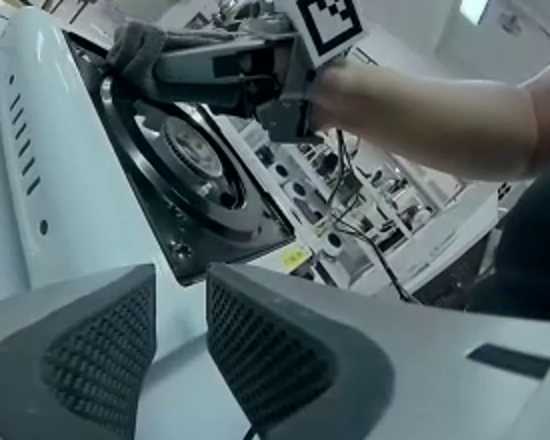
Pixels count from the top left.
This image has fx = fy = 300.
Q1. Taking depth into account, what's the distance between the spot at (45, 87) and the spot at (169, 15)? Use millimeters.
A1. ~5537 millimetres

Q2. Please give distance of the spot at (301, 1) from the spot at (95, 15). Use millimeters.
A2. ~4405 millimetres

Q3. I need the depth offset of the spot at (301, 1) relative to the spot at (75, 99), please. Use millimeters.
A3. ~79 millimetres

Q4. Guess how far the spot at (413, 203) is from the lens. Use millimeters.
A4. ~3734 millimetres

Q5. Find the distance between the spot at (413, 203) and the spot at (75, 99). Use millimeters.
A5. ~4010 millimetres

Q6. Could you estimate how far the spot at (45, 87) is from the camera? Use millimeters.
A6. ~119 millimetres

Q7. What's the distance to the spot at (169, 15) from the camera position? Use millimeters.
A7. ~4161 millimetres

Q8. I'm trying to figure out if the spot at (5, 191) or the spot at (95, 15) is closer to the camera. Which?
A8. The spot at (5, 191)

